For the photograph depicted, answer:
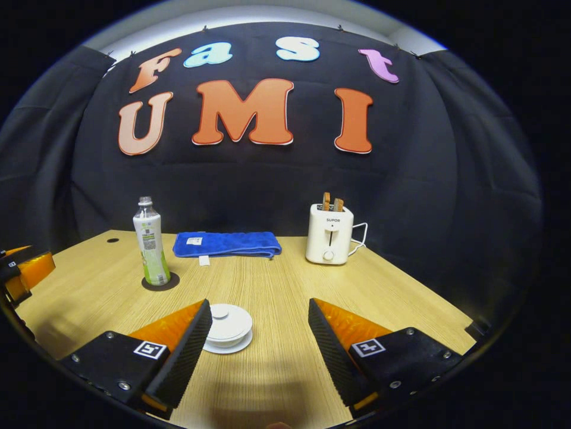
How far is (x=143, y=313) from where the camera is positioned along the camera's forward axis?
0.687 feet

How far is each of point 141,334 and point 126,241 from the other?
0.670 m

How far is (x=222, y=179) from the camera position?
0.648 meters

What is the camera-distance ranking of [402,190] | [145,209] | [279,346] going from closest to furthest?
[279,346] → [145,209] → [402,190]

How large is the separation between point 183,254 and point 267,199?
0.371 m

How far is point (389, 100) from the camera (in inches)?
25.30

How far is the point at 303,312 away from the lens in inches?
11.57

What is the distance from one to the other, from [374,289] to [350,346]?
363mm

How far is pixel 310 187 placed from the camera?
717 millimetres

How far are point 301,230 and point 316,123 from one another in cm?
48.3

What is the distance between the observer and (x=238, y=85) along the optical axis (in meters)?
0.539

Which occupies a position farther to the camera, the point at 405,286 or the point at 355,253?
the point at 355,253

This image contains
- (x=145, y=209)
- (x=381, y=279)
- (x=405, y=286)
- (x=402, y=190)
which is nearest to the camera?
(x=145, y=209)

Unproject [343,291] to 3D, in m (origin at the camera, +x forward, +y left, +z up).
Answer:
(0.371, -0.132, -0.185)

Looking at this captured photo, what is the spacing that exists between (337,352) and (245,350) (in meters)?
0.191

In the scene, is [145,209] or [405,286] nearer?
[145,209]

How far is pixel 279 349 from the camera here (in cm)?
19.9

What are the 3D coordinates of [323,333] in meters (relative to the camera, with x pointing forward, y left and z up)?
(0.098, -0.028, -0.086)

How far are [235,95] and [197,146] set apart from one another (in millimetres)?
266

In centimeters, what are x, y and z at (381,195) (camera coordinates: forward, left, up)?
(76.8, -43.2, 9.8)

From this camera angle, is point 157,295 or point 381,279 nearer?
point 157,295

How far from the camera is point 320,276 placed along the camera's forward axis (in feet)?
1.444

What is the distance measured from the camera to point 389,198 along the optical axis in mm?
758
